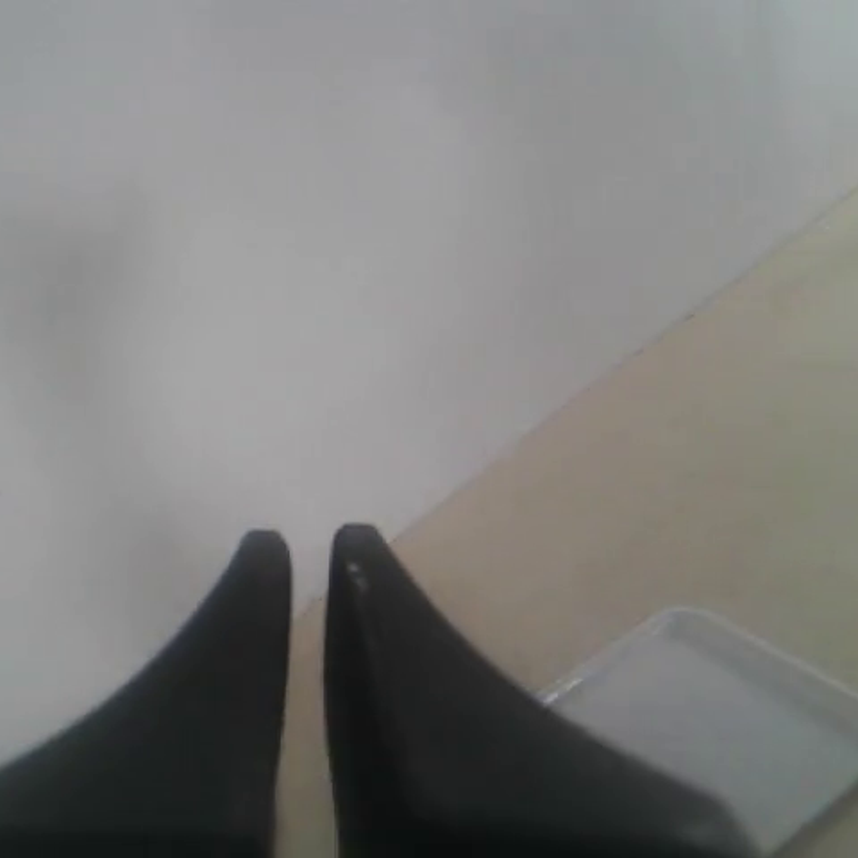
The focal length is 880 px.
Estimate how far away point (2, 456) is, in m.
0.697
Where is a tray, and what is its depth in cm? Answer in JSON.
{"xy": [744, 717], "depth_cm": 60.6}
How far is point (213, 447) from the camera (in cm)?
79.7
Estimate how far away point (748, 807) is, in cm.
55.1
